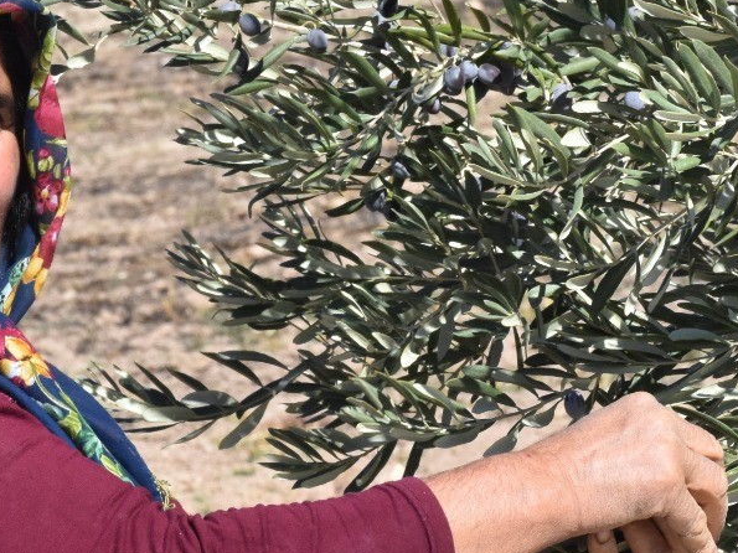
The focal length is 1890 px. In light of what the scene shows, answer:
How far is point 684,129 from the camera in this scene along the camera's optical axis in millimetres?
1727

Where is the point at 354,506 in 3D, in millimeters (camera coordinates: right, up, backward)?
(-14, -226, -1864)

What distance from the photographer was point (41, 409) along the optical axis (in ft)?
6.97

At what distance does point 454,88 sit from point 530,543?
488 mm

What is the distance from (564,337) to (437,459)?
16.7ft

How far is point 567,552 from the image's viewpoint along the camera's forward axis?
209 centimetres

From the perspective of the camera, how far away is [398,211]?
217 centimetres

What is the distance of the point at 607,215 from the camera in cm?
189

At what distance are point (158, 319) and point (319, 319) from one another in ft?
22.0

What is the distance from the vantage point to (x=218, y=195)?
1083 cm

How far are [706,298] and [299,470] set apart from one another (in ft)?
1.95

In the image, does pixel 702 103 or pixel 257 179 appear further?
pixel 257 179

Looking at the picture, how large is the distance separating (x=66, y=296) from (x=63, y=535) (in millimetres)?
7690

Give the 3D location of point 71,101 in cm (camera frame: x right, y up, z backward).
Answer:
(-206, 122, -1325)

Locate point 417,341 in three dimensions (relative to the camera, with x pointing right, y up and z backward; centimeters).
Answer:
(6, -7, -215)

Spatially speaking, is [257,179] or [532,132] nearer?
[532,132]

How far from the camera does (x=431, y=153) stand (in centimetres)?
213

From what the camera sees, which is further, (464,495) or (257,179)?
(257,179)

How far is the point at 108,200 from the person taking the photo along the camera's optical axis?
1096 cm

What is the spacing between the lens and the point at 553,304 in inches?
84.1

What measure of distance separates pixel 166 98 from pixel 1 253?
10771 mm
